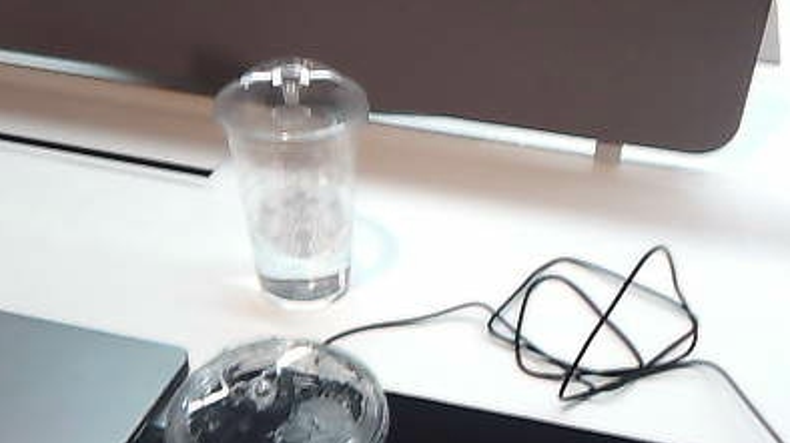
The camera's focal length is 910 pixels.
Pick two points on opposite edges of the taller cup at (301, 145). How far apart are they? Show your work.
Physical span: about 16.3 cm
Endpoints: (280, 61), (339, 296)
Span in the image = sqrt((339 - 280)^2 + (296 - 61)^2) = 242 px
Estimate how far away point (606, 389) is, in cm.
56.9
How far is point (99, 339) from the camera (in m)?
0.568
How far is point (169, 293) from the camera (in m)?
0.639
